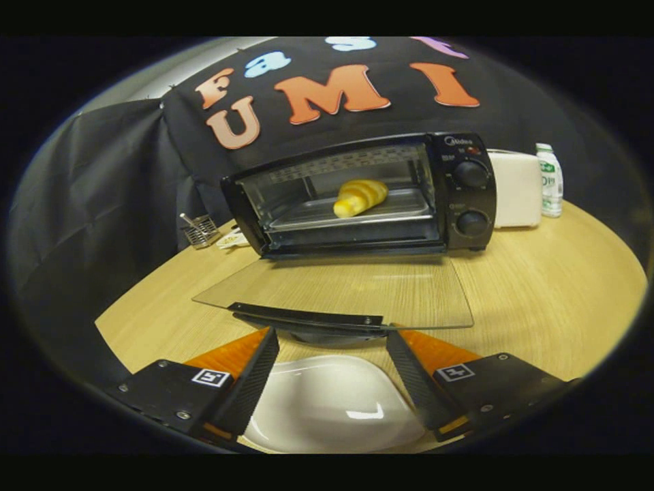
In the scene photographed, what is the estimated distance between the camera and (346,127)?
64.6 cm

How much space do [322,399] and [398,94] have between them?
83.2 cm

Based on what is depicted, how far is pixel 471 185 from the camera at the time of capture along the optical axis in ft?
0.61

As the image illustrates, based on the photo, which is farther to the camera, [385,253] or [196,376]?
[385,253]

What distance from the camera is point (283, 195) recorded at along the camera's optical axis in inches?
15.58

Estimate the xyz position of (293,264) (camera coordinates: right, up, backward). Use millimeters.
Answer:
(-56, -35, -358)

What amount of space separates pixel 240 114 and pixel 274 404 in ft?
3.33

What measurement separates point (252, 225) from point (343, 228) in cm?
14.7

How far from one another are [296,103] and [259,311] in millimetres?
786

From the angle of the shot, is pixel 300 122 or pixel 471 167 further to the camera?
pixel 300 122

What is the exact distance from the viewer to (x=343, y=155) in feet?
0.85

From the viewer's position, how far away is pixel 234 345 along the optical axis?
4.34 inches

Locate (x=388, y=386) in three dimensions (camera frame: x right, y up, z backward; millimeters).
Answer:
(48, -126, -132)

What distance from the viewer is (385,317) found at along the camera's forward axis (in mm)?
206

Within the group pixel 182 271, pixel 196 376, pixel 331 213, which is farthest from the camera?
pixel 182 271

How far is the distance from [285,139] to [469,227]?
0.76 meters

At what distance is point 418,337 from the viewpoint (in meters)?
0.11

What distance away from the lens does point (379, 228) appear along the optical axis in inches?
11.25

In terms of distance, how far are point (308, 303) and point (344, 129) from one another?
673 millimetres

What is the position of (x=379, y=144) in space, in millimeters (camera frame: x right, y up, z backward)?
(60, 134, -225)

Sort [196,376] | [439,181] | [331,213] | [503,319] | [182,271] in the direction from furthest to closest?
[182,271] → [331,213] → [439,181] → [503,319] → [196,376]

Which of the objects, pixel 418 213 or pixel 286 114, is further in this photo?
pixel 286 114

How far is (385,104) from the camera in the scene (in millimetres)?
549
